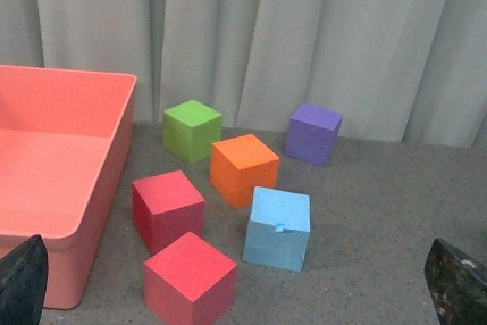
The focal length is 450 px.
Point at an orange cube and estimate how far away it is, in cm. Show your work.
Location: (243, 164)
Edges: (217, 188), (266, 145)
Size in pixels = √((266 - 217)² + (188 - 145)²) = 65 px
Actual size ≈ 8.1 cm
Depth = focal length × actual size / size in pixels = 450 × 8.1 / 65 = 56.1 cm
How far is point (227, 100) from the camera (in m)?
0.724
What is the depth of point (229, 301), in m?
0.423
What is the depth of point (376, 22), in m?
0.618
